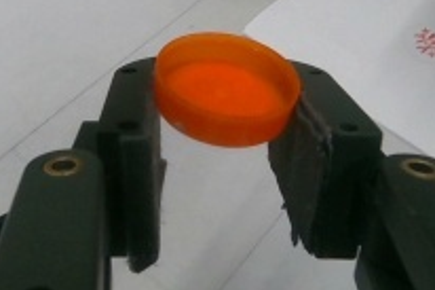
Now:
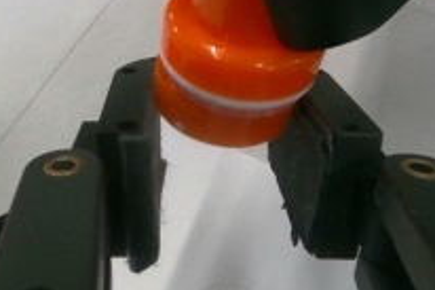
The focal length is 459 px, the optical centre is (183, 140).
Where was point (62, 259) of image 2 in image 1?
on the gripper
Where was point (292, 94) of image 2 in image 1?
on the gripper
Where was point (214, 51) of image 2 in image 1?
moved
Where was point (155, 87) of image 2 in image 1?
on the gripper
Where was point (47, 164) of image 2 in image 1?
on the gripper
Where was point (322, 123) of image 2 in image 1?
on the gripper
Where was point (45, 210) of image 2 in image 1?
on the gripper
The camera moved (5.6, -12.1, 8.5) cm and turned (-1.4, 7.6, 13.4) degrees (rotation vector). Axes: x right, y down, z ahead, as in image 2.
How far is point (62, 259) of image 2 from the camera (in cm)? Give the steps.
Match in image 1: it moves with the camera, so can't triangulate
Estimated depth ≈ 5.5 cm
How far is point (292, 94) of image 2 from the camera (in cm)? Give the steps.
Match in image 1: it moves with the camera, so can't triangulate
Estimated depth ≈ 8.1 cm
